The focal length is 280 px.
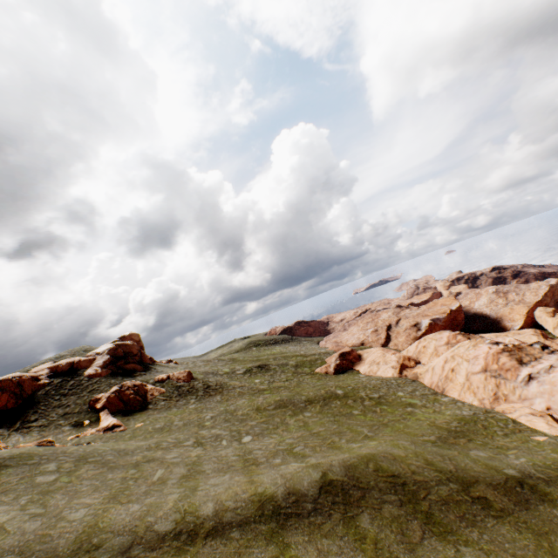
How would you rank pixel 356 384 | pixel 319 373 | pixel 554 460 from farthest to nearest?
pixel 319 373 → pixel 356 384 → pixel 554 460

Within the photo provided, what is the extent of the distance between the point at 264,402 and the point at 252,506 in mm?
22439

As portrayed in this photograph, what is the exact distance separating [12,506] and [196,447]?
11622 mm

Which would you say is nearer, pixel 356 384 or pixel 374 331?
pixel 356 384

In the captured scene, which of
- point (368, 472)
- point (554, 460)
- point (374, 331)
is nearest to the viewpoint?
point (368, 472)

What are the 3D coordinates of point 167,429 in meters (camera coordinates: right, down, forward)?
(-11.12, 15.04, 27.91)

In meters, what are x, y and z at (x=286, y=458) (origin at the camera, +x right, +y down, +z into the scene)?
(0.47, 11.44, 17.81)

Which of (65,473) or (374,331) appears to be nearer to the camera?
(65,473)

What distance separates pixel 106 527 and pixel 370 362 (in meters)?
44.7

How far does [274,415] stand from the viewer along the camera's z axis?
2988 cm

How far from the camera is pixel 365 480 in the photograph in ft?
44.9

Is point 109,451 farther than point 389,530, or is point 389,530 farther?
point 109,451

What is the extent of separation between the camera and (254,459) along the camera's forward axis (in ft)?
58.5

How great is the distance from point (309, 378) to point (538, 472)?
3262cm

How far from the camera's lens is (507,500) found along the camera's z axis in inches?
508

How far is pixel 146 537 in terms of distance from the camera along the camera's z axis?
10.2 metres

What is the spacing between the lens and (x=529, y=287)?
7606 centimetres

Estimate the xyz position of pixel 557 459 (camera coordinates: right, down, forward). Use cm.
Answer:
(1696, 1096, 1698)

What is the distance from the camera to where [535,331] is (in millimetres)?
48062

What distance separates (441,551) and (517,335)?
2090 inches

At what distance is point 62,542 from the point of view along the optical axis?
9.88 m

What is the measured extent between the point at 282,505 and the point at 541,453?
58.1 feet

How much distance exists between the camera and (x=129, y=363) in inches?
1703
